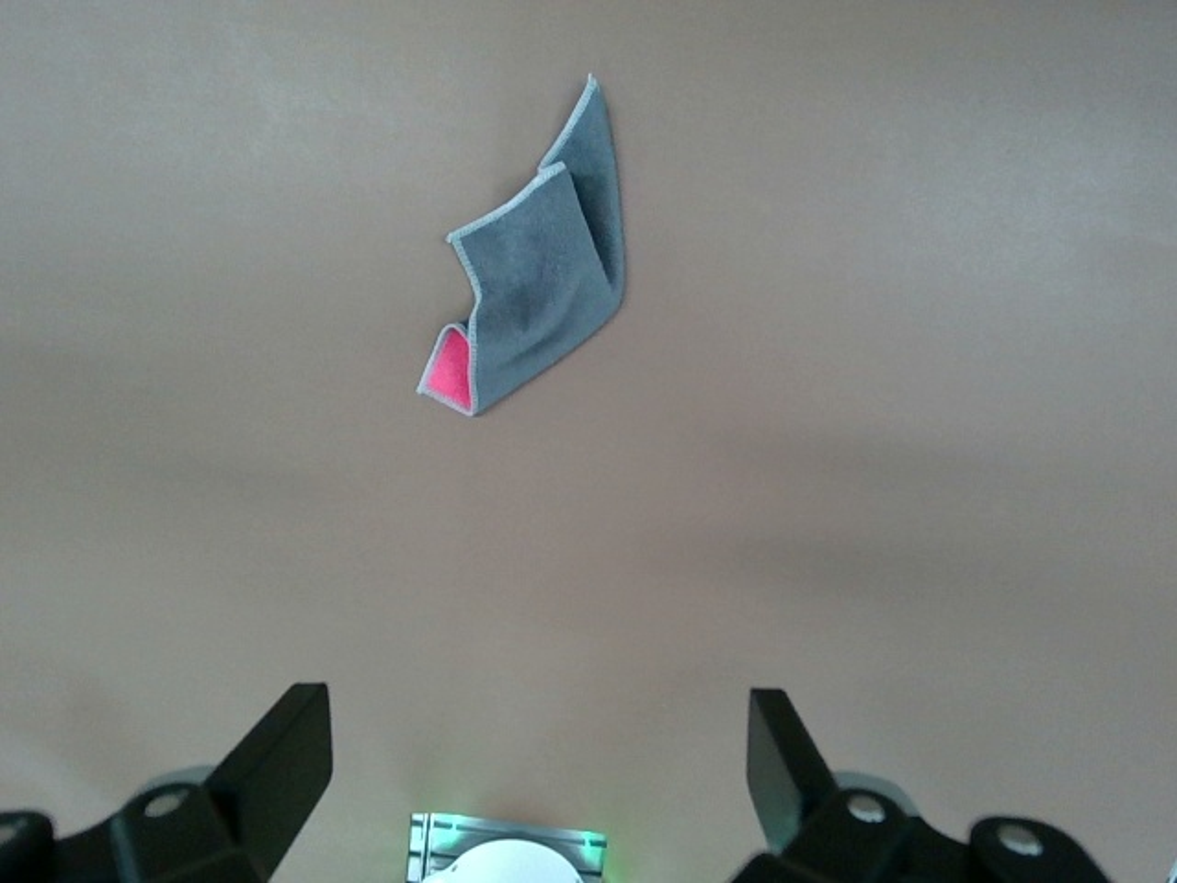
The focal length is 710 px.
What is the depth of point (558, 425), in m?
0.592
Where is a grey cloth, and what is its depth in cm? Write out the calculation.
Pixel: (541, 258)
Opposite edges: (425, 394), (616, 178)
Span in the image = √((616 − 425)² + (394 − 178)²) = 288 px
Actual span ≈ 22.8 cm
Distance from the camera = focal length × actual span ÷ span in the image = 710 × 22.8 ÷ 288 = 56.2 cm
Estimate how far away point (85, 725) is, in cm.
67.2
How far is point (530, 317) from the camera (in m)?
0.533
